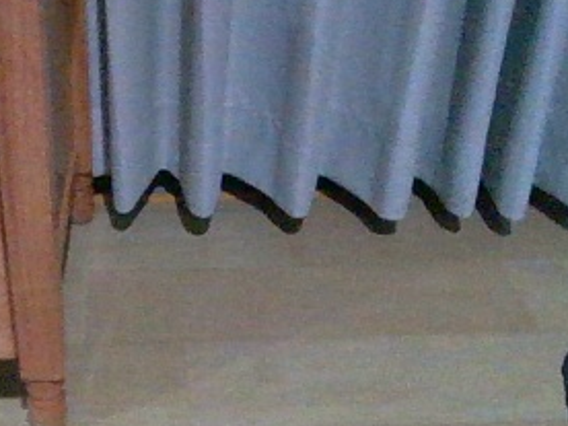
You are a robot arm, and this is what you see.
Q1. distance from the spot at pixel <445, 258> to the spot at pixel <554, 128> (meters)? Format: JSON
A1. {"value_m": 0.211}

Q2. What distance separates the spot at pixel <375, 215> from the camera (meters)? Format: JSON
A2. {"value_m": 1.160}

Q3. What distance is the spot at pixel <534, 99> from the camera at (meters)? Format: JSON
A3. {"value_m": 1.009}

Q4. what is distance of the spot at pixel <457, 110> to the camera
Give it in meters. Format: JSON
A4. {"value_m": 1.011}

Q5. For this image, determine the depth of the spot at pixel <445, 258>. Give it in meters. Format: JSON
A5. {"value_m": 1.102}

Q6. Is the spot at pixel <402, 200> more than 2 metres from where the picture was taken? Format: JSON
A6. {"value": false}

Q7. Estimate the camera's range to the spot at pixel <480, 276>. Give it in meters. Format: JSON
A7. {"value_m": 1.077}

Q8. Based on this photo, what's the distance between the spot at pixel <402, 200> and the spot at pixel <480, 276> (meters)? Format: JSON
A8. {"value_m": 0.137}

